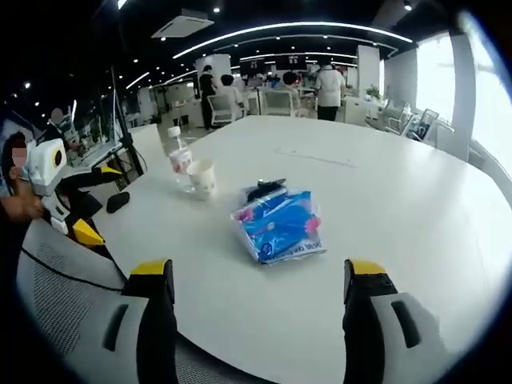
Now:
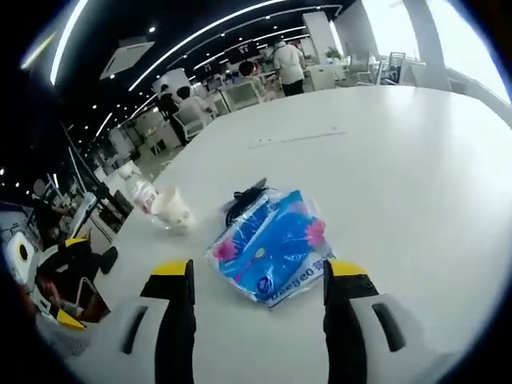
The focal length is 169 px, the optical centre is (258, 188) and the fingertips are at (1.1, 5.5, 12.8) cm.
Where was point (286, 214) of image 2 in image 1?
[296, 205]
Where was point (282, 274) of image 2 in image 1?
[281, 245]
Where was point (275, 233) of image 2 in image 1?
[284, 215]
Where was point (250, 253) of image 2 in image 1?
[264, 222]
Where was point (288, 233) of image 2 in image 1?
[292, 219]
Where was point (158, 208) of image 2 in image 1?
[193, 171]
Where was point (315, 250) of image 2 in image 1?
[309, 236]
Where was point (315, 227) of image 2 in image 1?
[313, 221]
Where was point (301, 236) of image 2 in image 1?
[301, 224]
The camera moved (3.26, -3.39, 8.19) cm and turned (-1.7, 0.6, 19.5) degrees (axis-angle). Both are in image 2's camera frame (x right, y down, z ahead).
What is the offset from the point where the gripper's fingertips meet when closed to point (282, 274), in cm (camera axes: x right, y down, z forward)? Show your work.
Match in image 1: (281, 245)
Lens distortion: too large to triangulate
Estimated depth ≈ 17.6 cm
Right of the camera ≈ 2.8 cm
Down from the camera ≈ 9.8 cm
From the fingertips = (right, down, depth) - fingertips = (2.8, 9.8, 17.6) - (1.1, 5.5, 12.8) = (1.7, 4.3, 4.8) cm
Would the fingertips close on that exact spot? no
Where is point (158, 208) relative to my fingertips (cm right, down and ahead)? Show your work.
Match in image 1: (193, 171)
Lens distortion: too large to triangulate
Estimated depth ≈ 28.4 cm
Right of the camera ≈ -19.5 cm
Down from the camera ≈ 3.8 cm
From the fingertips = (right, down, depth) - fingertips = (-19.5, 3.8, 28.4) - (1.1, 5.5, 12.8) = (-20.6, -1.7, 15.6) cm
Would the fingertips close on that exact spot? no
